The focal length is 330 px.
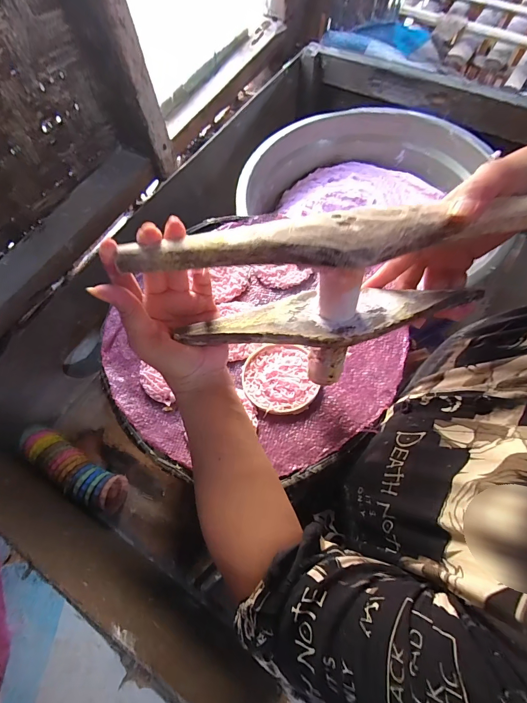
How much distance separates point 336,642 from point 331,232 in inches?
10.02

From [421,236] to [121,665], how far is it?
1.306 feet

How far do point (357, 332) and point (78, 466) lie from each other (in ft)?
1.53

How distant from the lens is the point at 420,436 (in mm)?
280

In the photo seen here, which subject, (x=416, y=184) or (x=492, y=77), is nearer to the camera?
(x=416, y=184)

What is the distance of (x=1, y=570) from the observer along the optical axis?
260 millimetres

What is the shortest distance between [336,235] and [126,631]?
369mm

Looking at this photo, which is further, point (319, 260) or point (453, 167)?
point (453, 167)

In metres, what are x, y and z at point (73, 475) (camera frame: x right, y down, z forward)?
(-0.293, 0.195, 0.468)

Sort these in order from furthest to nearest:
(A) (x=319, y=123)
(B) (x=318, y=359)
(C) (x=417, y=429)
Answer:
(A) (x=319, y=123)
(B) (x=318, y=359)
(C) (x=417, y=429)

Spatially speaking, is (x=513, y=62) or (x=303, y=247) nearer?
(x=303, y=247)

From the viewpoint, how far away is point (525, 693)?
12.0cm

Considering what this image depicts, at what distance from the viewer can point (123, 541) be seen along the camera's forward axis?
1.519ft

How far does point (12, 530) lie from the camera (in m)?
0.29

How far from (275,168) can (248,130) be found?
0.12 metres

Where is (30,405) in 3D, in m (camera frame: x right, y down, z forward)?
(-0.382, 0.092, 0.508)

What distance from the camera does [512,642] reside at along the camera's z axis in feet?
0.44

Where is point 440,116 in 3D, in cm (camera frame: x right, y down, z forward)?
(29.5, -38.6, 66.4)

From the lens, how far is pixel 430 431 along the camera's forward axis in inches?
10.94

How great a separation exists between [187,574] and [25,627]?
24.0 centimetres

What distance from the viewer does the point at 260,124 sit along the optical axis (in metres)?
0.73

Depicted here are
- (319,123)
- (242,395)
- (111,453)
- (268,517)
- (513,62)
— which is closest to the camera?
(268,517)

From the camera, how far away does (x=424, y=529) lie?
213 mm
